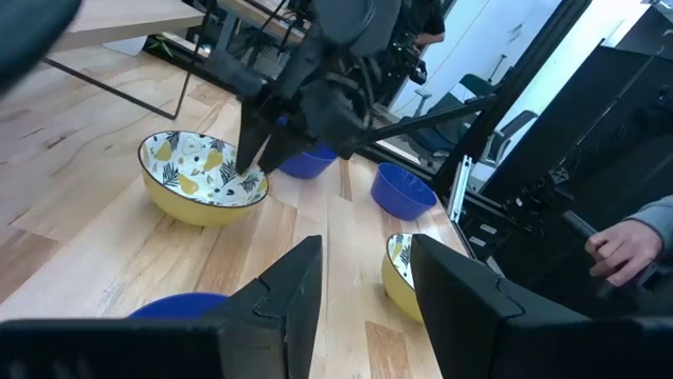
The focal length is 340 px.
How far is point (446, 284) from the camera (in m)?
0.080
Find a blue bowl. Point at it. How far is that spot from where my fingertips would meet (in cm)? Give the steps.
Where the fingertips would meet: pixel (370, 252), depth ≈ 11.0 cm
Blue bowl: pixel (407, 204), depth ≈ 56.2 cm
Ahead = object depth − fingertip depth = 56.2 − 11.0 = 45.2 cm
Right of the fingertips ≈ 10.3 cm
Down from the fingertips ≈ 0.0 cm
Total distance = √(ahead² + right² + down²) = √(45.2² + 10.3² + 0.0²) = 46.4 cm
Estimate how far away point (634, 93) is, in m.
2.029
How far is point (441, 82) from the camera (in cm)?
398.9
